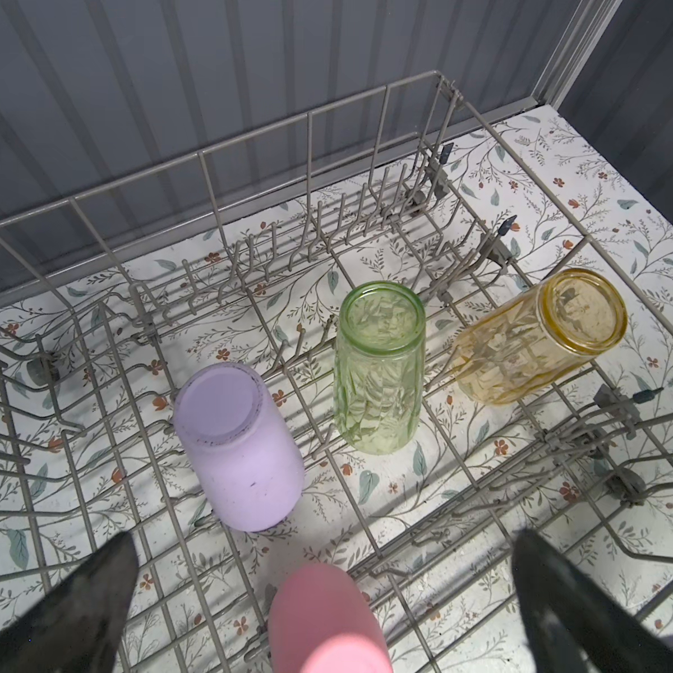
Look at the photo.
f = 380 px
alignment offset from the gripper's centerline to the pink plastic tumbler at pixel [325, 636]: 0.001 m to the right and 0.155 m down
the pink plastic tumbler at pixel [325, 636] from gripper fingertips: 0.166 m
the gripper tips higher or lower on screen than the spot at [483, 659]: higher
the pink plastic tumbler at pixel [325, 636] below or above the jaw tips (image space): below
